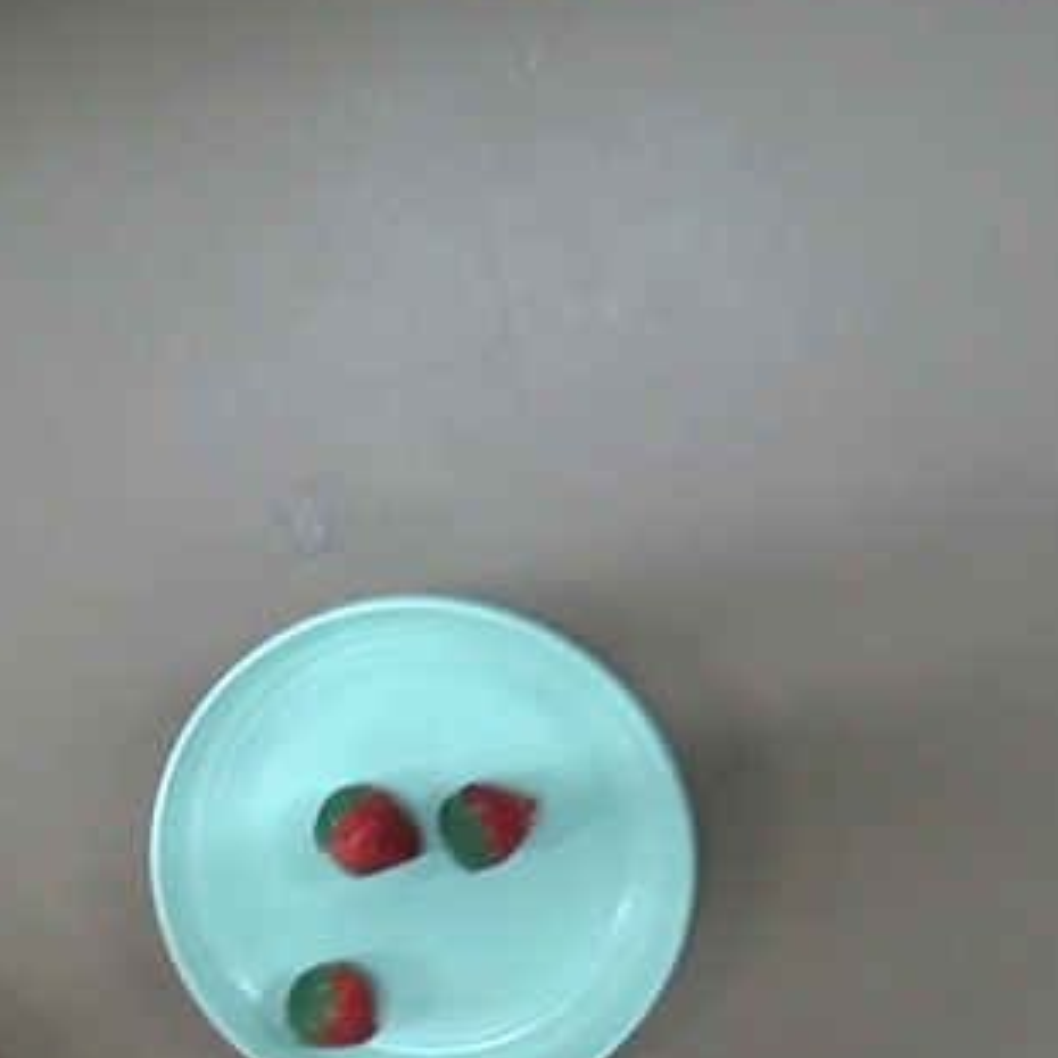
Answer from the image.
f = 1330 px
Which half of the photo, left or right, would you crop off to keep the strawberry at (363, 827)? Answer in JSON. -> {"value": "right"}
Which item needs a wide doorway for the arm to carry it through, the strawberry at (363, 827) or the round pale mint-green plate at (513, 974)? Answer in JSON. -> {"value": "the round pale mint-green plate"}
